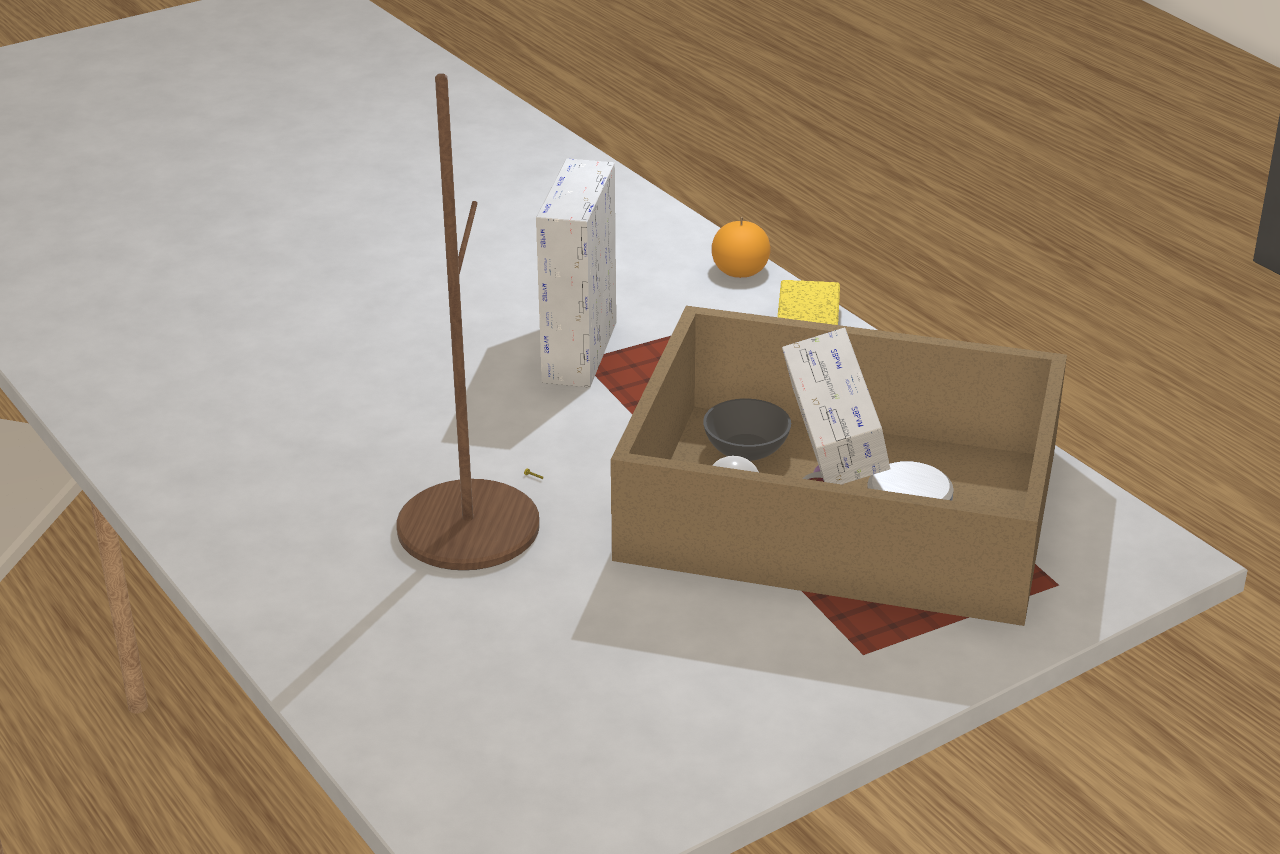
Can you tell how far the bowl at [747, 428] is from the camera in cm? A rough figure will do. 219
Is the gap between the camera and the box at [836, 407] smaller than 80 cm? Nope.
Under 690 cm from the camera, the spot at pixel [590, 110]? Yep.
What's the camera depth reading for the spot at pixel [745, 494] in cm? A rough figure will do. 192
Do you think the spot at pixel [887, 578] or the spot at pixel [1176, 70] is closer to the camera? spot at pixel [887, 578]
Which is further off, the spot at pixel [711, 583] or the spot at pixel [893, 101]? spot at pixel [893, 101]
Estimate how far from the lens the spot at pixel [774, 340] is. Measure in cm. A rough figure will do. 216
